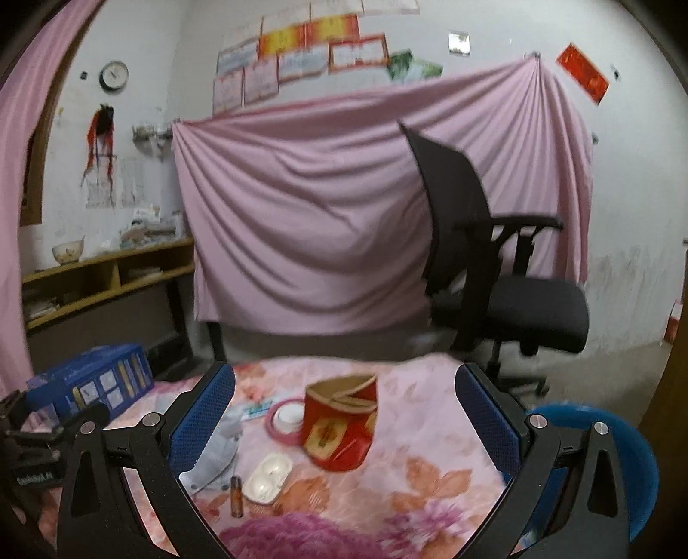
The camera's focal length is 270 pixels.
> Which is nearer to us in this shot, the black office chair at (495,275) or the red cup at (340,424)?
red cup
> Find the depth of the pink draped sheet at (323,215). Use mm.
1014
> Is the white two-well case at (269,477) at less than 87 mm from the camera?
No
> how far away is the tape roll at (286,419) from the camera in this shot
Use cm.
24.0
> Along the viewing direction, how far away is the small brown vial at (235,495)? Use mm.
152
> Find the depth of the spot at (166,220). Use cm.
110.5
